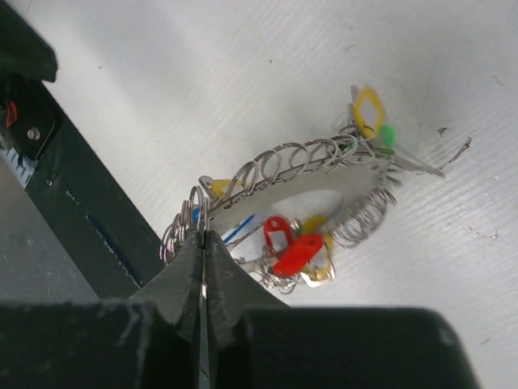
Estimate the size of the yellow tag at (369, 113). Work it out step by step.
True size: about 2.7 cm
Endpoints: (359, 93), (377, 129)
Size in pixels = sqrt((377 - 359)^2 + (129 - 93)^2) = 40 px
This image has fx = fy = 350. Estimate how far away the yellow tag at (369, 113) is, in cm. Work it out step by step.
Depth = focal length * true size / size in pixels = 350 * 2.7 / 40 = 23.6 cm
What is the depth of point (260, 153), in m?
0.271
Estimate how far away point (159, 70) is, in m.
0.299
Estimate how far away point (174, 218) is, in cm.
31.4
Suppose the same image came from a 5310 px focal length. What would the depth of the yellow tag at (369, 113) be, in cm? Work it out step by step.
Depth = focal length * true size / size in pixels = 5310 * 2.7 / 40 = 358.4 cm
